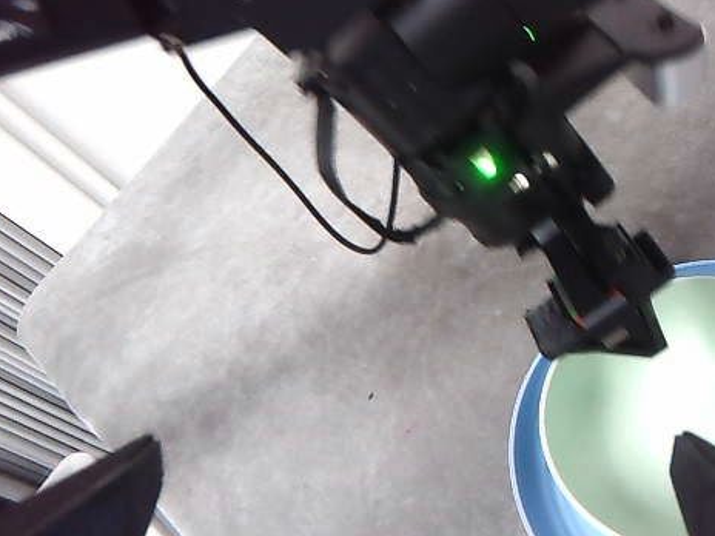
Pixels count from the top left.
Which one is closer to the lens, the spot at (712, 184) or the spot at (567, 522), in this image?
the spot at (567, 522)
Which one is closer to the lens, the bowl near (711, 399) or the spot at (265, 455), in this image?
the bowl near (711, 399)
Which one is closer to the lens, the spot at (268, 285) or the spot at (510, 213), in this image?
the spot at (510, 213)
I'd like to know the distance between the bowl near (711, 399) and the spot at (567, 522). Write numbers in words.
ten centimetres
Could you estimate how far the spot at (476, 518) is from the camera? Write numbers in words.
thirty-nine centimetres
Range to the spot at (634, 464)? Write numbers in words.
thirty-five centimetres
